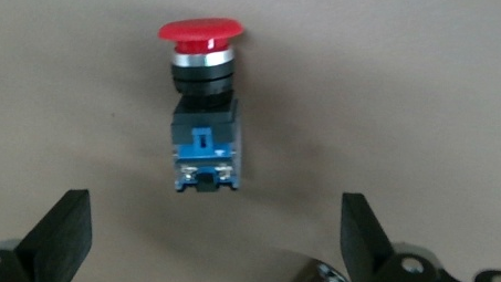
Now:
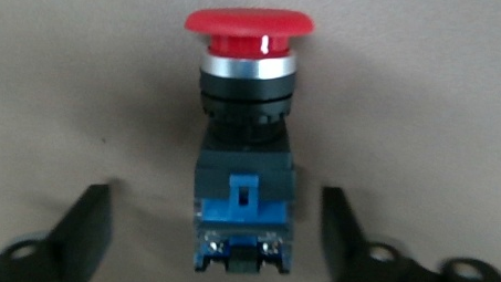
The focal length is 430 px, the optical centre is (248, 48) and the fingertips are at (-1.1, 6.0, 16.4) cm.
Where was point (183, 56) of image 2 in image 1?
[163, 53]
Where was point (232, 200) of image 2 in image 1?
[196, 144]
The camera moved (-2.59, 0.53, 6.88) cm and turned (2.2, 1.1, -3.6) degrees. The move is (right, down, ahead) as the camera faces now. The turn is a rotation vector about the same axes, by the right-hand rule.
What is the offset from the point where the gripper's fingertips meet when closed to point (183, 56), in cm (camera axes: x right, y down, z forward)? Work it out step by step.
Same point in image 1: (163, 53)
Lens distortion: small
Corrected for the turn = (163, 53) rotated by (-2.2, -1.1, 3.6) degrees = (154, 64)
Shift in x = 154 − 183 = -29 px
Pixels from centre = 154 − 248 = -94 px
Depth = (focal length × move right − pixels from centre × move ahead) / shift = (430 × (-2.59) − (-94) × 6.88) / (-29) = (-1113.7 − (-646.72)) / (-29) = -466.98 / (-29) = 16.1 cm
Right of the camera = (x − centre x) × depth / focal length = (183 − 248) × 16.1 / 430 = -2.4 cm
Down from the camera = (y − centre y) × depth / focal length = (56 − 48) × 16.1 / 430 = 0.3 cm
From the fingertips = (right, down, depth) − fingertips = (-2.4, 0.3, 16.1) − (-1.1, 6.0, 16.4) = (-1.3, -5.7, -0.3) cm
If I closed now, would that point be between the fingertips? no
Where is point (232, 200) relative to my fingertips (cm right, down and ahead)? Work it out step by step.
Same point in image 1: (196, 144)
Lens distortion: small
Corrected for the turn = (196, 144) rotated by (-2.2, -1.1, 3.6) degrees = (181, 158)
Shift in x = 181 − 232 = -51 px
Pixels from centre = 181 − 248 = -67 px
Depth = (focal length × move right − pixels from centre × move ahead) / shift = (430 × (-2.59) − (-67) × 6.88) / (-51) = (-1113.7 − (-460.96)) / (-51) = -652.74 / (-51) = 12.8 cm
Right of the camera = (x − centre x) × depth / focal length = (232 − 248) × 12.8 / 430 = -0.5 cm
Down from the camera = (y − centre y) × depth / focal length = (200 − 48) × 12.8 / 430 = 4.5 cm
From the fingertips = (right, down, depth) − fingertips = (-0.5, 4.5, 12.8) − (-1.1, 6.0, 16.4) = (0.6, -1.5, -3.6) cm
If I closed now, would that point be between the fingertips? no
